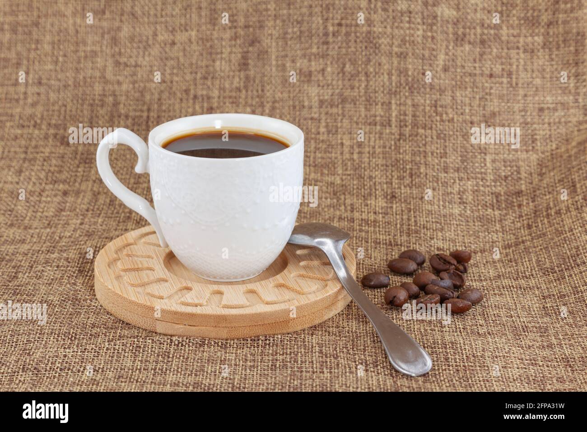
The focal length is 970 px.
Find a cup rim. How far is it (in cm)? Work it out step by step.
Location: (213, 127)
Edges: (148, 135), (302, 134)
Size in pixels = √((302 − 148)² + (135 − 134)²) = 154 px
Real size ≈ 6.5 cm
Depth = focal length × real size ÷ size in pixels = 970 × 6.5 ÷ 154 = 40.9 cm
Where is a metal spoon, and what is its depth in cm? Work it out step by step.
Location: (379, 321)
Edges: (307, 223), (422, 373)
Size in pixels = √((422 − 307)² + (373 − 223)²) = 189 px
Real size ≈ 7.6 cm
Depth = focal length × real size ÷ size in pixels = 970 × 7.6 ÷ 189 = 39.0 cm
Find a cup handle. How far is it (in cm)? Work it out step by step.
Location: (139, 168)
Edges: (111, 132), (161, 246)
Size in pixels = √((161 − 111)² + (246 − 132)²) = 124 px
Real size ≈ 5.3 cm
Depth = focal length × real size ÷ size in pixels = 970 × 5.3 ÷ 124 = 41.5 cm
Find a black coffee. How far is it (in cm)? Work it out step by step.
Location: (224, 144)
Edges: (160, 146), (287, 144)
Size in pixels = √((287 − 160)² + (146 − 144)²) = 127 px
Real size ≈ 5.3 cm
Depth = focal length × real size ÷ size in pixels = 970 × 5.3 ÷ 127 = 40.5 cm
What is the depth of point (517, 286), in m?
0.442
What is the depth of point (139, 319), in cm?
39.5
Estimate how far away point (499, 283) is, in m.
0.445
